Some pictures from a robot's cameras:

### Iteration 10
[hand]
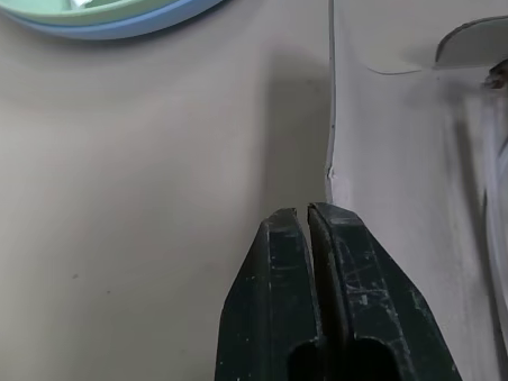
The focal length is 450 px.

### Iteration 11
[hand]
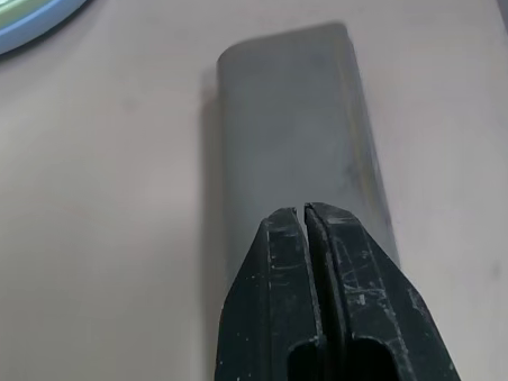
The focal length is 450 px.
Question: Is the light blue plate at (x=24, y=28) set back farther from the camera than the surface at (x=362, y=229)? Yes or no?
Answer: Yes.

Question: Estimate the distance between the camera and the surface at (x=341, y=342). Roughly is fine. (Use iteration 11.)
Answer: Looks like 6 centimetres.

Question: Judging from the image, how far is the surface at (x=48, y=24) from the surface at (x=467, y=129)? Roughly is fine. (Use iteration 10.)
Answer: About 18 centimetres, straight-line.

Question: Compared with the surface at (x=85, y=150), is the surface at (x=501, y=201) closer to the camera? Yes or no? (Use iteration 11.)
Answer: Yes.

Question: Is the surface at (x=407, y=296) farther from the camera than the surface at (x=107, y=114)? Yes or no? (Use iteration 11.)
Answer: No.

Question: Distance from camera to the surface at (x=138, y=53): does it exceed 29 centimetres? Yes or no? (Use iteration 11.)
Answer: No.

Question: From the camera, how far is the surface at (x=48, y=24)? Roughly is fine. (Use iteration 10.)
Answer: I'd say 20 centimetres.

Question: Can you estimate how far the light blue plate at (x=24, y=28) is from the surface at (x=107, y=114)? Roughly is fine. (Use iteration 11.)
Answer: I'd say 6 centimetres.

